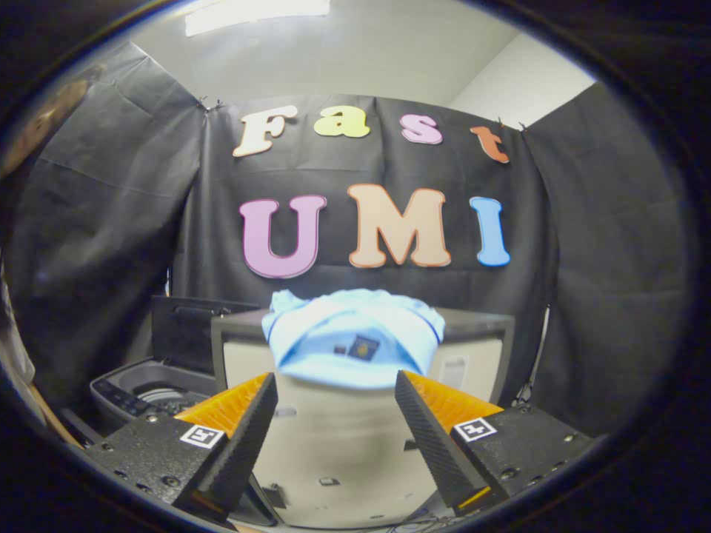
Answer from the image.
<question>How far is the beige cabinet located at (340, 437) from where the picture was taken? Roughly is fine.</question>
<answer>approx. 8 inches</answer>
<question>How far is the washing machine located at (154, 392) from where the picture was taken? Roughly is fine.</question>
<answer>approx. 12 inches</answer>
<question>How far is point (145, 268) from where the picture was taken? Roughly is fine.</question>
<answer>approx. 21 inches</answer>
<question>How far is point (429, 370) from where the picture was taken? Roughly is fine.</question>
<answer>approx. 9 inches</answer>
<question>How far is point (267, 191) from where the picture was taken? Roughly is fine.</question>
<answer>approx. 29 inches</answer>
